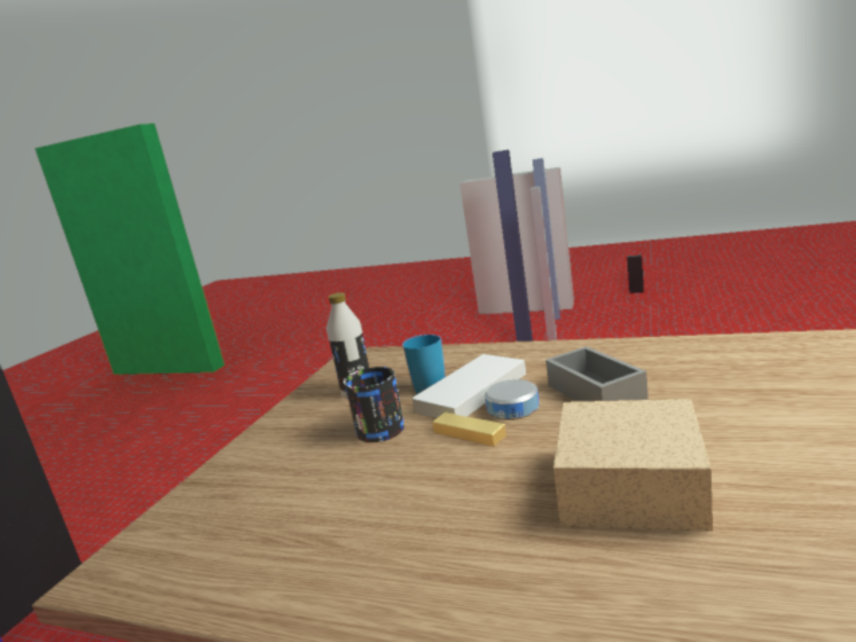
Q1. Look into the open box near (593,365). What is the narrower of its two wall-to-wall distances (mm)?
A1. 69 millimeters

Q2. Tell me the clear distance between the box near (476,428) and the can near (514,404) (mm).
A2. 39 millimeters

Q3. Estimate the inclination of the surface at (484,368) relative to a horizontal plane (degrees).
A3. 0 degrees

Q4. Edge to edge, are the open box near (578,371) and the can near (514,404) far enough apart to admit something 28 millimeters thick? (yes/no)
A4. yes

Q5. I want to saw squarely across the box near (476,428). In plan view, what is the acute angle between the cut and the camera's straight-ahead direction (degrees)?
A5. 38 degrees

